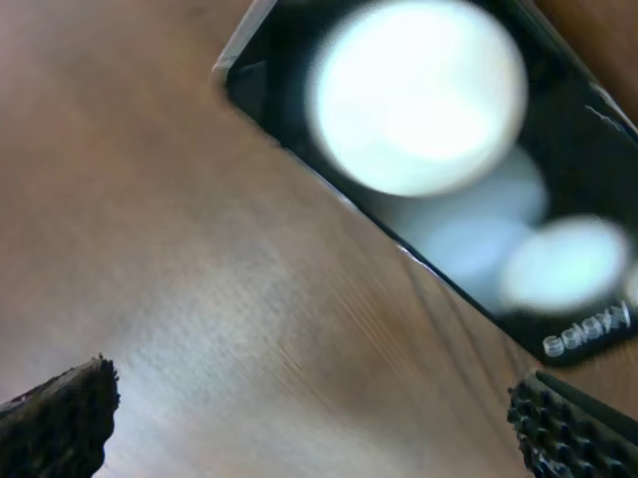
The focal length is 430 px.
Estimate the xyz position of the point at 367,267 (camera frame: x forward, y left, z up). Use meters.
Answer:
(0.162, -0.018, -0.011)

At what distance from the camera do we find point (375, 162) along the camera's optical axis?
13.6cm

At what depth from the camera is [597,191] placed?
13.1 centimetres

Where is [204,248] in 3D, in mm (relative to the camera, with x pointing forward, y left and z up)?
(168, 45, -4)

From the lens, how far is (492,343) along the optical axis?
0.573ft

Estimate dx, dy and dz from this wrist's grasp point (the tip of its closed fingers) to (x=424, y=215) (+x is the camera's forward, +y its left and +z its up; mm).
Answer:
(51, -36, 42)

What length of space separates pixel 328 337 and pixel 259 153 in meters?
0.09

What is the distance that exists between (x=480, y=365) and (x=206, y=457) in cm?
17.4

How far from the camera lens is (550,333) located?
163mm

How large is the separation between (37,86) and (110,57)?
3.0 cm

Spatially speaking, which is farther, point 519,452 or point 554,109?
point 519,452

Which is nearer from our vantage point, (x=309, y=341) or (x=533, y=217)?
(x=533, y=217)

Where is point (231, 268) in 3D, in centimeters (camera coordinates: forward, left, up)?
(17.2, 3.4, -1.2)

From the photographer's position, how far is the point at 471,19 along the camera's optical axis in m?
0.11

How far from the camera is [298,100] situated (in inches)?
5.06

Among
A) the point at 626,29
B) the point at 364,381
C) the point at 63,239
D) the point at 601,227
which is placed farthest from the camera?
the point at 364,381

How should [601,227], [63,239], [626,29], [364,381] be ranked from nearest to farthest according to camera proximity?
[626,29] → [601,227] → [63,239] → [364,381]

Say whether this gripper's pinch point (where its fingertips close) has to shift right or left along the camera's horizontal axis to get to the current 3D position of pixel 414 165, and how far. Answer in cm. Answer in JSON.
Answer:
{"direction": "right", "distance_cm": 3.0}

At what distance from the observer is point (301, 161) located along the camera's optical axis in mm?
142

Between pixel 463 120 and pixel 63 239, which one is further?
pixel 63 239

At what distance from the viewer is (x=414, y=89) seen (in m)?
0.12

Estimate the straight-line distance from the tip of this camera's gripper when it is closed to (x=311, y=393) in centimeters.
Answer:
12.2

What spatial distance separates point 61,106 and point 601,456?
0.17m

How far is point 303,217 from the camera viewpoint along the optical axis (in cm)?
15.4

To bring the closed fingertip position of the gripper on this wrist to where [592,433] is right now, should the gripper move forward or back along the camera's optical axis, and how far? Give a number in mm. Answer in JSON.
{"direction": "back", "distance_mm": 23}

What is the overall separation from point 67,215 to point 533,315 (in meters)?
0.18

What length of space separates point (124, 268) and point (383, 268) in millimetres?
107
